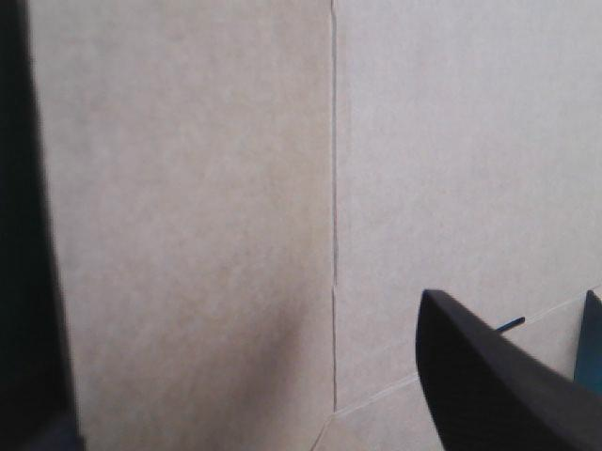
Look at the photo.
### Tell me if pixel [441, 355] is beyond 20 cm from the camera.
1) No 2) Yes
1

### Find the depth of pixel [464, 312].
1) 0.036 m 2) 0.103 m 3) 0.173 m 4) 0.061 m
2

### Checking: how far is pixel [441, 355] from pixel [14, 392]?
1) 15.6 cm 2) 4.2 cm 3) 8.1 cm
3

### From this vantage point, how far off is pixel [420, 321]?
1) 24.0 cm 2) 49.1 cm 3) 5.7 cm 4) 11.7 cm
4

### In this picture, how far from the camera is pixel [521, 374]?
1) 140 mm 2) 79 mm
2

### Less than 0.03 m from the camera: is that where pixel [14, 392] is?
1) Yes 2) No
2

